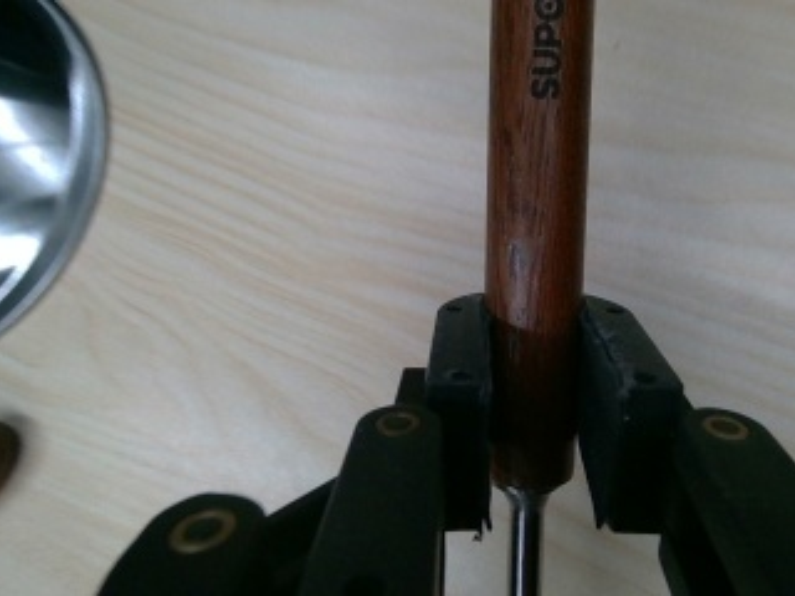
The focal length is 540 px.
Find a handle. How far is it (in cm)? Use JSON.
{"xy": [537, 187], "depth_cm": 8.2}
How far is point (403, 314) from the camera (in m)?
0.15
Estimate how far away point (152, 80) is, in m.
0.18
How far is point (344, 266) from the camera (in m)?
0.16
